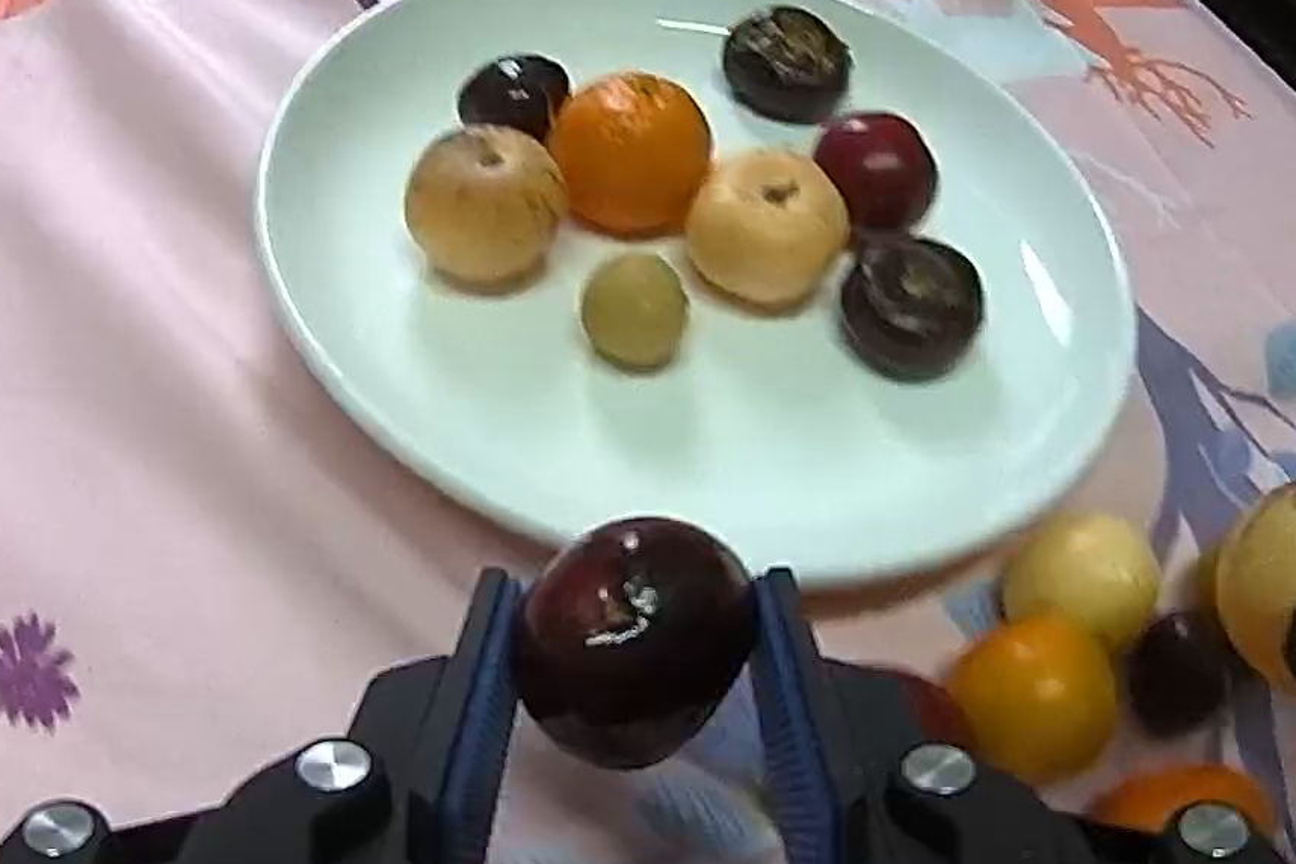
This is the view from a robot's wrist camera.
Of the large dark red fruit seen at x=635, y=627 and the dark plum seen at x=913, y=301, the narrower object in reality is the large dark red fruit.
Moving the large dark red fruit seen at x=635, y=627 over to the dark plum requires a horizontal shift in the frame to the right.
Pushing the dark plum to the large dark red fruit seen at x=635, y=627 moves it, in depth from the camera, closer
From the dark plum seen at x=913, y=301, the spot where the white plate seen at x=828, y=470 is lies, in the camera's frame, 2.7 cm to the left, 4.3 cm down and 1.4 cm back.
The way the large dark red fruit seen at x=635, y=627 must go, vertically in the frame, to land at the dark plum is up.
